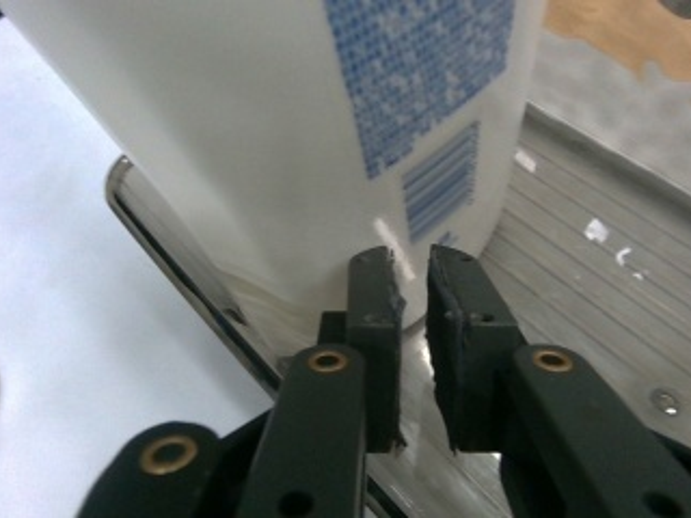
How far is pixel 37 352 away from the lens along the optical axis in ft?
0.600

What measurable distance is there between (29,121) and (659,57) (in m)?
0.280

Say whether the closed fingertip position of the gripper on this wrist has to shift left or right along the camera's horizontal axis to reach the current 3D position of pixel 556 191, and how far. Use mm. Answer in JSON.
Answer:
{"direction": "right", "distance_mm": 67}

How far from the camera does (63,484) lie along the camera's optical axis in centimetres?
15.8

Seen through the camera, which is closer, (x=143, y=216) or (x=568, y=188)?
(x=143, y=216)

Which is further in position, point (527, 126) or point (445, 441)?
point (527, 126)

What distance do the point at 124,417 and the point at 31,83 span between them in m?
0.201

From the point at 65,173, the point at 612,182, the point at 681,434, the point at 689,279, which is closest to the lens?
the point at 681,434

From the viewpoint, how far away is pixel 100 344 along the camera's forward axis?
0.180 meters

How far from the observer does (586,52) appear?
0.531ft

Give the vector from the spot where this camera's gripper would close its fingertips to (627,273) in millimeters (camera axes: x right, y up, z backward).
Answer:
(85, 4, -48)

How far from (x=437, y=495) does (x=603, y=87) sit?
5.97 inches

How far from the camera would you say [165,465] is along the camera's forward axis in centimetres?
5.6

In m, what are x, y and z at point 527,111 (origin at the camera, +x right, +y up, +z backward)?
(0.078, 0.063, -0.196)

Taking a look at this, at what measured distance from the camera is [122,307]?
0.185m

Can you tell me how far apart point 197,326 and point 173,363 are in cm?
1.5

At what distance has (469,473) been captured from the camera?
0.140 metres

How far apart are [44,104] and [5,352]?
0.136 metres

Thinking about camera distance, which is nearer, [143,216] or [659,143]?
[143,216]

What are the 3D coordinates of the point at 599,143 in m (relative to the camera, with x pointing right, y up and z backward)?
(0.102, 0.047, -0.183)

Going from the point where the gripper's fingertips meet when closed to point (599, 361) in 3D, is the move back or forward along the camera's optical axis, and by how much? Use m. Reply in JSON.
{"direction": "forward", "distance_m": 0.035}

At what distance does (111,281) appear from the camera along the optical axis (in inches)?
7.55

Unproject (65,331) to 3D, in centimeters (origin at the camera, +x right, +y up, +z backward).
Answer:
(-10.8, -2.8, -18.5)

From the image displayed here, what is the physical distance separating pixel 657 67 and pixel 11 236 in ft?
0.857

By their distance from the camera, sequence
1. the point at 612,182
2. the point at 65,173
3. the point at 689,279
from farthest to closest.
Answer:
the point at 65,173
the point at 612,182
the point at 689,279

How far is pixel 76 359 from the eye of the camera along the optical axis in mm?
178

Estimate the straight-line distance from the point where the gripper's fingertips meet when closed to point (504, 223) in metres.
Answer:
0.081
